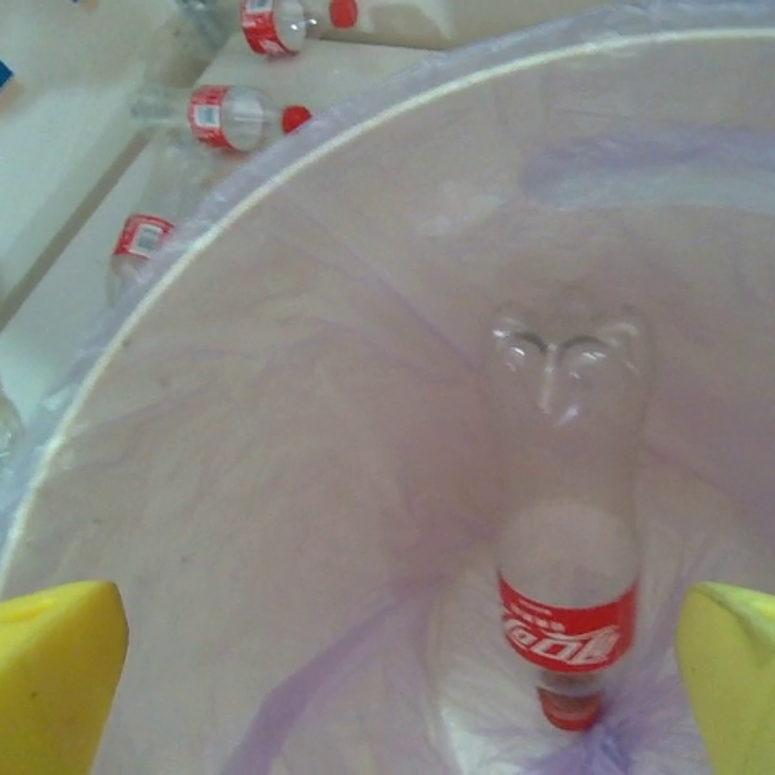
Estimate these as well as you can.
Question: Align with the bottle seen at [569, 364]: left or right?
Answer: right

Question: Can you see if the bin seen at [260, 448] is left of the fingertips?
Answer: Yes

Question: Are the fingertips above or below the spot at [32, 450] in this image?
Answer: Below

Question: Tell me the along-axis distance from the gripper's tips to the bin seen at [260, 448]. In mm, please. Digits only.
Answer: 122

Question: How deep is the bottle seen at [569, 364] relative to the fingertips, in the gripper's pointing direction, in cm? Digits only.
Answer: 12.5

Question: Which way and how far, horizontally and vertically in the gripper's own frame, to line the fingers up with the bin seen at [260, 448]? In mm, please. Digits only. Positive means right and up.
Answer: -49, -48

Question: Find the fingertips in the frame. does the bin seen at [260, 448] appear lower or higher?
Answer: Higher

